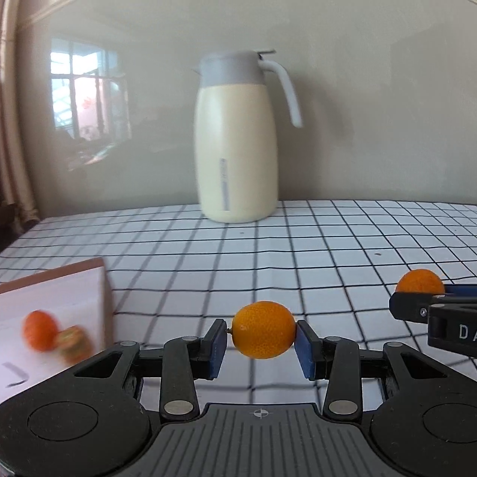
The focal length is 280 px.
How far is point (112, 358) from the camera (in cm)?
8.1
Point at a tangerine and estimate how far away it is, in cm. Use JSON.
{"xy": [39, 332], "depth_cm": 18.3}
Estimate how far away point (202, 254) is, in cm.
35.6
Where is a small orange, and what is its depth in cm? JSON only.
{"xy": [264, 327], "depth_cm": 13.3}
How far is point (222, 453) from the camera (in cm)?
4.6
